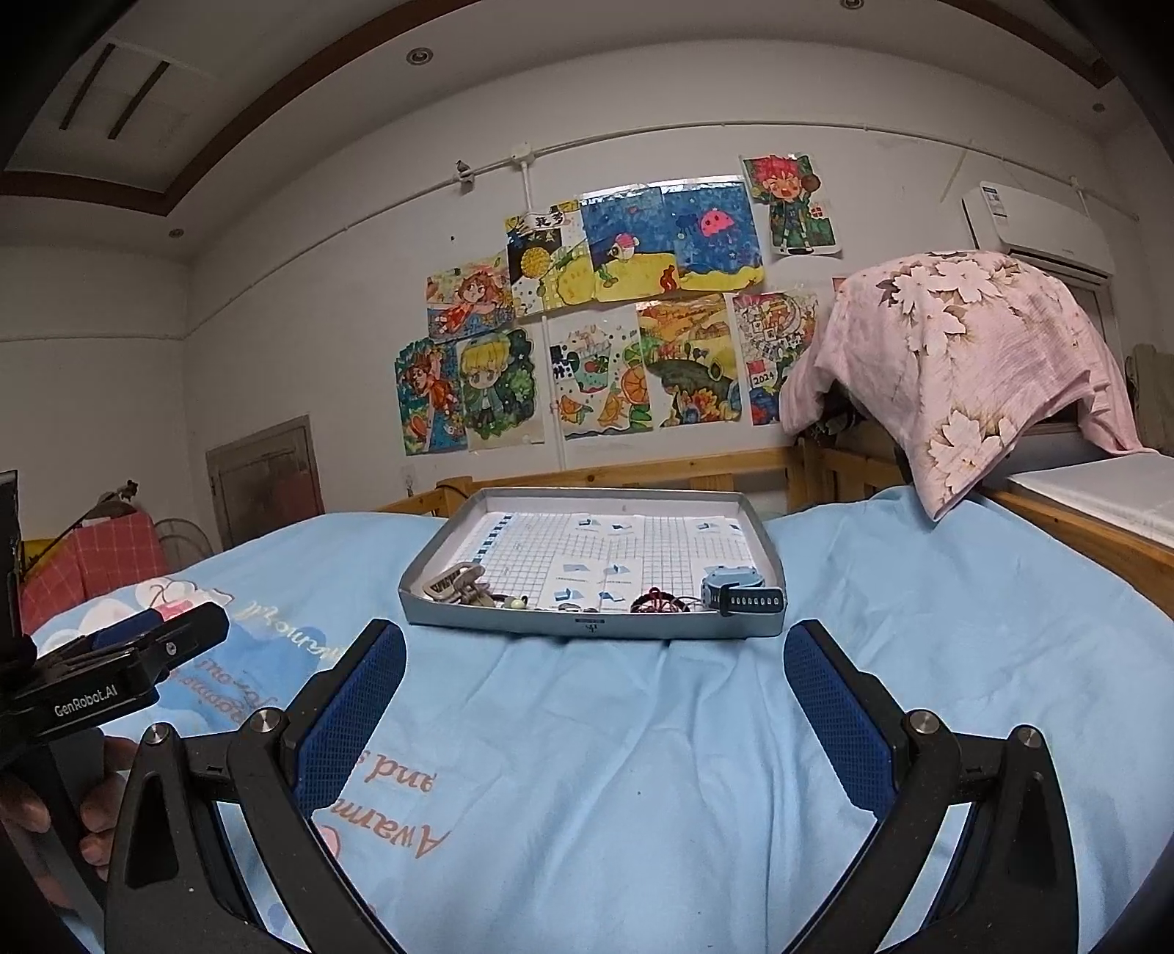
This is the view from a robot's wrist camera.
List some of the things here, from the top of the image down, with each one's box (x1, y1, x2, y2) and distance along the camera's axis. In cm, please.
- colorful children's drawing: [743, 154, 839, 254], 104.4 cm
- colorful children's drawing: [662, 177, 765, 291], 111.5 cm
- colorful children's drawing: [581, 186, 679, 302], 115.9 cm
- colorful children's drawing: [506, 200, 595, 317], 122.0 cm
- colorful children's drawing: [426, 251, 514, 341], 128.7 cm
- colorful children's drawing: [733, 290, 818, 426], 112.7 cm
- colorful children's drawing: [637, 294, 741, 426], 118.8 cm
- colorful children's drawing: [550, 308, 652, 438], 125.8 cm
- colorful children's drawing: [457, 328, 543, 450], 131.0 cm
- colorful children's drawing: [395, 338, 467, 456], 137.5 cm
- gray shallow tray: [399, 488, 786, 640], 48.4 cm
- blue watch: [701, 566, 784, 616], 31.7 cm

